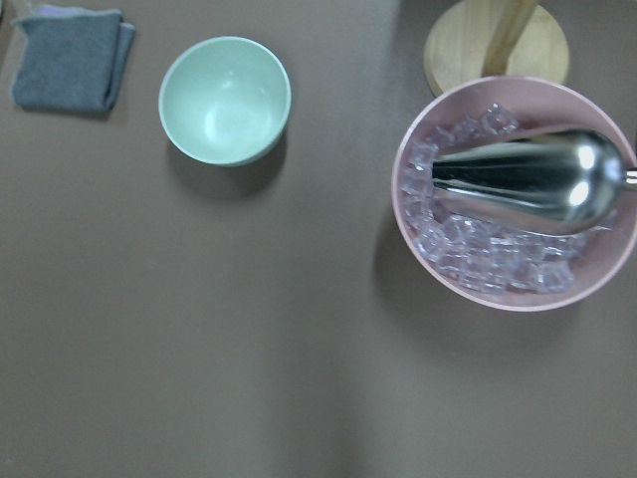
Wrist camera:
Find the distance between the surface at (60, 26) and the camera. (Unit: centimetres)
54.4 centimetres.

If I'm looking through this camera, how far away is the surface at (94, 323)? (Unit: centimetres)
48.6 centimetres.

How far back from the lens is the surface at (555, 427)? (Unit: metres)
0.426 metres.

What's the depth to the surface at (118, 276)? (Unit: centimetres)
49.2 centimetres.

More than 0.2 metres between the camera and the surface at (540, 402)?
Yes.

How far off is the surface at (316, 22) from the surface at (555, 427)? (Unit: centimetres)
48.6 centimetres.

